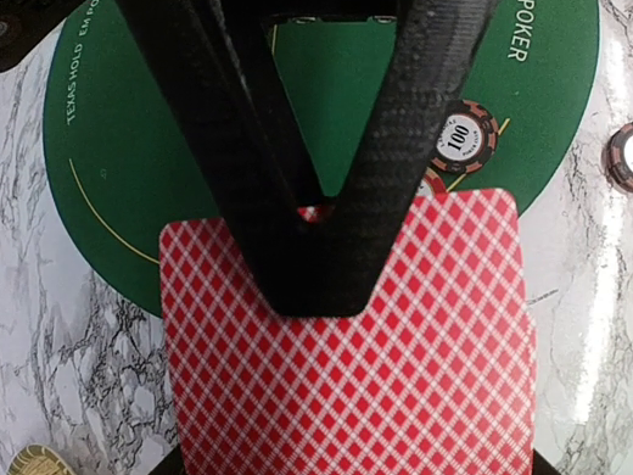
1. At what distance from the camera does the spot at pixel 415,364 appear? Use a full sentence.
The distance from the camera to the spot at pixel 415,364 comes out to 61 millimeters.
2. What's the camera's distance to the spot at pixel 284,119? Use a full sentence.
From the viewpoint of this photo, the spot at pixel 284,119 is 86 millimeters away.
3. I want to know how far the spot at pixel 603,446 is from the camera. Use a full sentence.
The depth of the spot at pixel 603,446 is 172 millimeters.
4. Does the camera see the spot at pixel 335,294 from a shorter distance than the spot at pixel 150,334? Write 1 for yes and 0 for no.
1
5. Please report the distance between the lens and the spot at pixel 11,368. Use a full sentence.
The spot at pixel 11,368 has a depth from the camera of 338 millimeters.
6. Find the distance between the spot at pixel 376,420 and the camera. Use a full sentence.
From where the picture was taken, the spot at pixel 376,420 is about 61 millimeters away.
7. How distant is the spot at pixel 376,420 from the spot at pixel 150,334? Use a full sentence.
The estimated distance from the spot at pixel 376,420 to the spot at pixel 150,334 is 251 millimeters.
